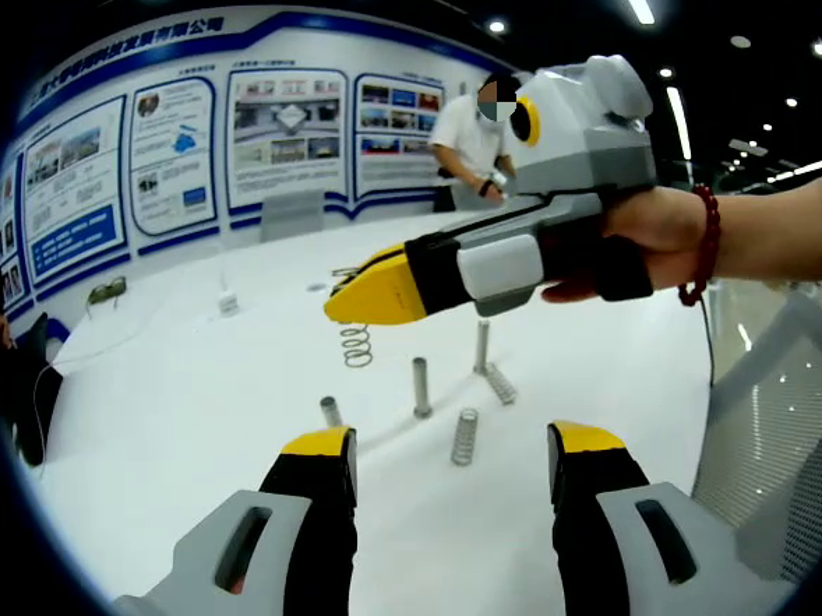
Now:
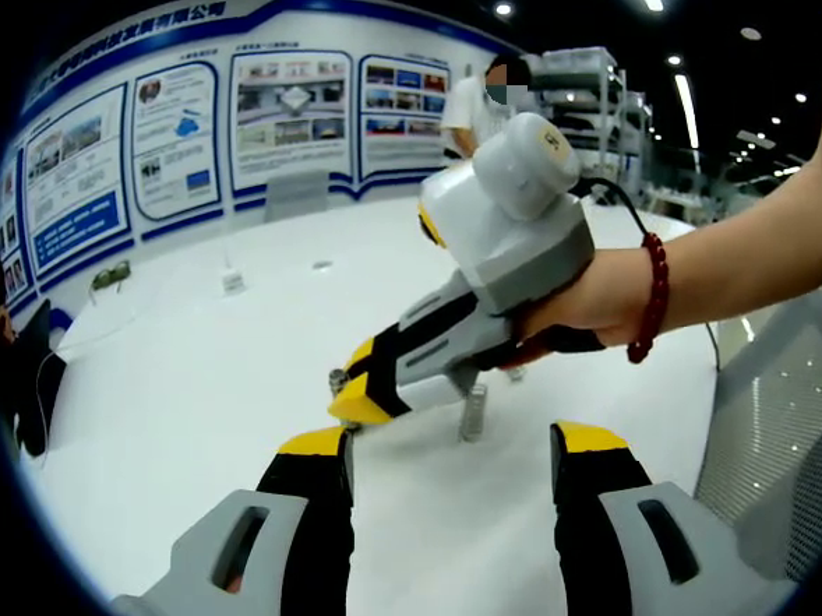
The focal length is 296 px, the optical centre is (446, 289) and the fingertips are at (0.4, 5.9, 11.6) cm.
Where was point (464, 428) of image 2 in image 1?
[456, 453]
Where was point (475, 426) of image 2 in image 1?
[466, 451]
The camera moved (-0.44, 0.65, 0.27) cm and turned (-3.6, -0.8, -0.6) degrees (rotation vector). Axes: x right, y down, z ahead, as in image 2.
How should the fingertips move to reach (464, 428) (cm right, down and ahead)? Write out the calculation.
Match in image 1: (456, 453)
Lens distortion: too large to triangulate
Depth by eye ≈ 19.9 cm
Right of the camera ≈ 1.3 cm
Down from the camera ≈ 10.1 cm
Offset = (right, down, depth) - fingertips = (1.3, 10.1, 19.9) - (0.4, 5.9, 11.6) = (0.9, 4.2, 8.3) cm
Between the fingers? no
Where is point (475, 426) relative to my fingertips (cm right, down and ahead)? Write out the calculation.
Match in image 1: (466, 451)
Lens distortion: too large to triangulate
Depth by eye ≈ 20.1 cm
Right of the camera ≈ 2.1 cm
Down from the camera ≈ 10.1 cm
Offset = (right, down, depth) - fingertips = (2.1, 10.1, 20.1) - (0.4, 5.9, 11.6) = (1.7, 4.2, 8.5) cm
Between the fingers? no
